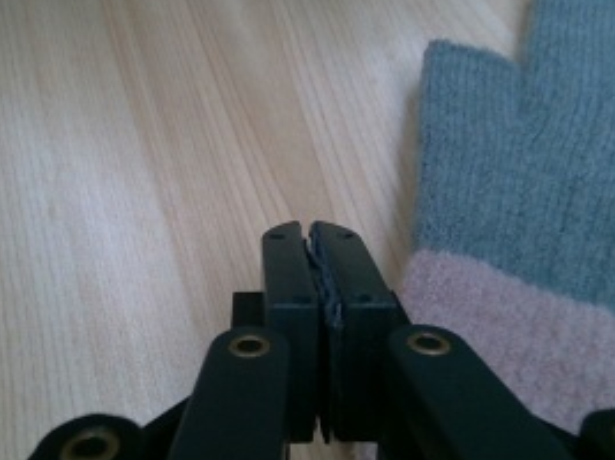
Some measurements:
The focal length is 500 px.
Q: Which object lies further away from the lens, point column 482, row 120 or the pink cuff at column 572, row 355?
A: Point column 482, row 120 is further away.
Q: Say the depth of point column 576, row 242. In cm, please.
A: Looks like 12.8 centimetres.
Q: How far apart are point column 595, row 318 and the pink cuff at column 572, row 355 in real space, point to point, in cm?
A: Approximately 1.1 centimetres.
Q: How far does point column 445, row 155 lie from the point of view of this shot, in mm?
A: That's 134 millimetres.
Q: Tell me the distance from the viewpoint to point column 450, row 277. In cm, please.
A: Its depth is about 9.9 centimetres.
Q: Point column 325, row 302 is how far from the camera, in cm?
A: The camera is 8.0 centimetres from point column 325, row 302.
